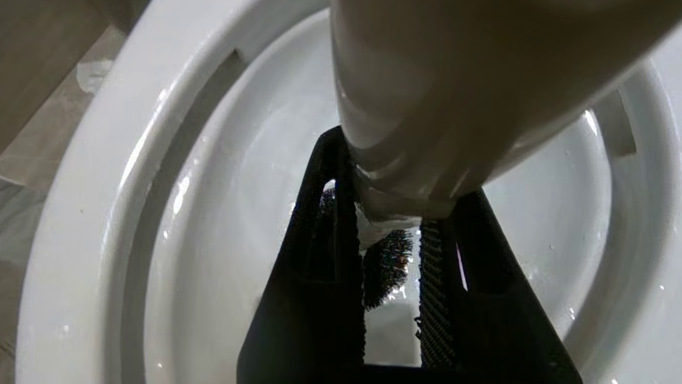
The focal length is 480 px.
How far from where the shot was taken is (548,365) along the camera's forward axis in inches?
2.85

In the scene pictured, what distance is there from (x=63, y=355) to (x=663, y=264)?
32.4cm

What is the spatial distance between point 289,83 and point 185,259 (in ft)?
0.49

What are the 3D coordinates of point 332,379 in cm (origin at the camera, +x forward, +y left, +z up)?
(6.6, 0.1, -2.5)

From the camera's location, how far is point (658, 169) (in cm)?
27.8

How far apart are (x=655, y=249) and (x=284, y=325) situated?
26.9 centimetres

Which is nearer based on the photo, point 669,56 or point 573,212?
point 669,56

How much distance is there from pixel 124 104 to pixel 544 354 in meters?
0.26

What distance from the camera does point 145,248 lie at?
0.29 meters

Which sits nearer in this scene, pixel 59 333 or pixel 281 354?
pixel 281 354

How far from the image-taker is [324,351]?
7.3 centimetres

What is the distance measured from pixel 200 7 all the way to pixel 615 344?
30.1 cm

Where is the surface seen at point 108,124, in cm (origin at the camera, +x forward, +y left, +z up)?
(26.3, 13.0, 3.8)

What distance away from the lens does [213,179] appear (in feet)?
1.13

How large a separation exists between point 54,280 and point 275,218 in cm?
17.3

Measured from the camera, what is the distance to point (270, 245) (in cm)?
39.0

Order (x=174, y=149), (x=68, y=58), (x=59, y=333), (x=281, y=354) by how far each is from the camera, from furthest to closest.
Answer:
(x=68, y=58), (x=174, y=149), (x=59, y=333), (x=281, y=354)

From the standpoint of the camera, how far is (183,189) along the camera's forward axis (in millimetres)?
319

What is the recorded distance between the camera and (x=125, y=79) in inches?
10.48

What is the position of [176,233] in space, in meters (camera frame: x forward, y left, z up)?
(0.320, 0.110, -0.027)

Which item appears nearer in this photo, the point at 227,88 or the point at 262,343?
the point at 262,343

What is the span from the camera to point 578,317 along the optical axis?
0.31 metres

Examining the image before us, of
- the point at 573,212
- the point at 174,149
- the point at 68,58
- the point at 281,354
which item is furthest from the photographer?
the point at 68,58
